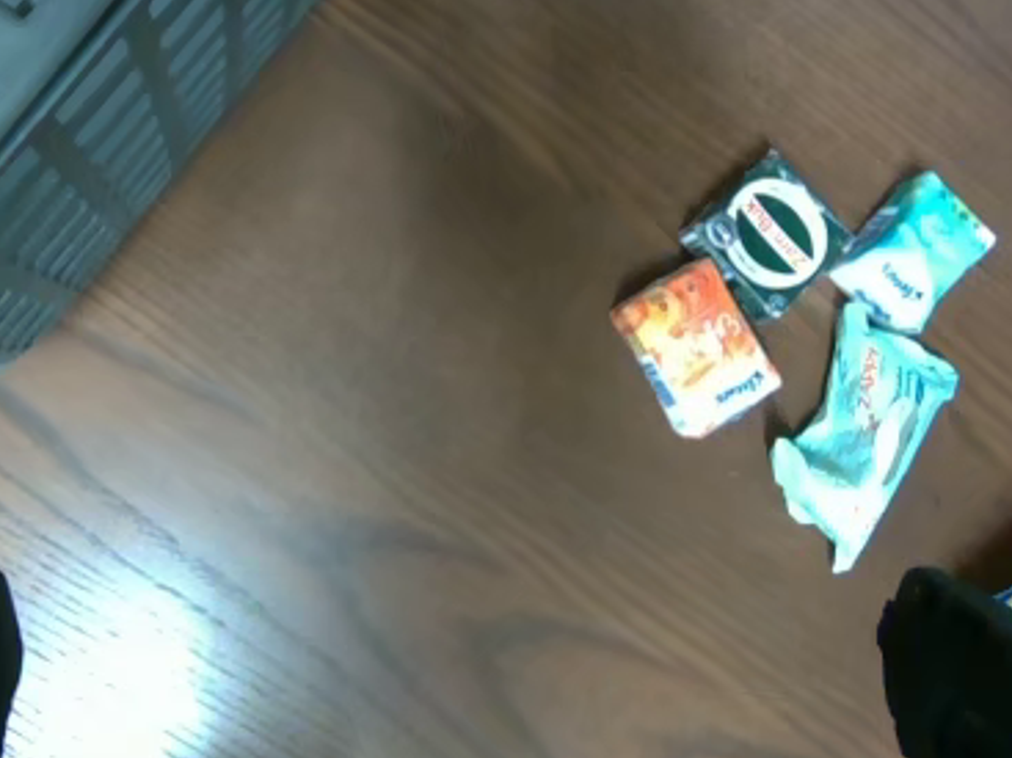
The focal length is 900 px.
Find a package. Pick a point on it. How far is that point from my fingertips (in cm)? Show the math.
Where the fingertips would meet: at (433, 621), depth ~ 9.5 cm
Package: at (842, 464), depth ~ 44.1 cm
Forward = object depth - fingertip depth = 44.1 - 9.5 = 34.6 cm
Right of the fingertips ~ 19.9 cm
Down from the fingertips ~ 4.5 cm
Distance = sqrt(forward**2 + right**2 + down**2) = sqrt(34.6**2 + 19.9**2 + 4.5**2) = 40.2 cm
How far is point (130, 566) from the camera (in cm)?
40.9
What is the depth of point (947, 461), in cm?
47.6
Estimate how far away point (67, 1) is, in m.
0.156
